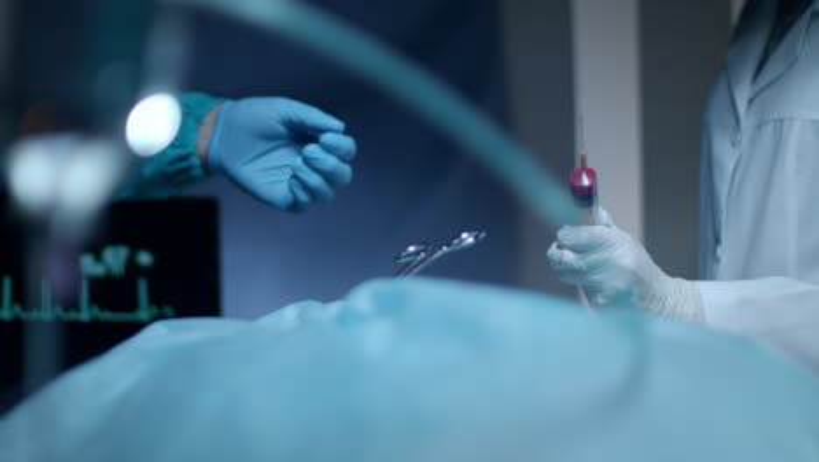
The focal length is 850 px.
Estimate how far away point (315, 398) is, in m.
0.451
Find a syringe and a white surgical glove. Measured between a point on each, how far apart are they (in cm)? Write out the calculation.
Syringe: at (583, 193), depth ≈ 72.3 cm
White surgical glove: at (620, 272), depth ≈ 74.0 cm
Gap in the image plane ≈ 7.7 cm
Depth gap = 74.0 - 72.3 = 1.7 cm
Total distance = sqrt(gap in the image plane^2 + depth gap^2) = sqrt(7.7^2 + 1.7^2) = 7.9 cm
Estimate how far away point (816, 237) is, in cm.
77.2
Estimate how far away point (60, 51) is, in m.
0.612
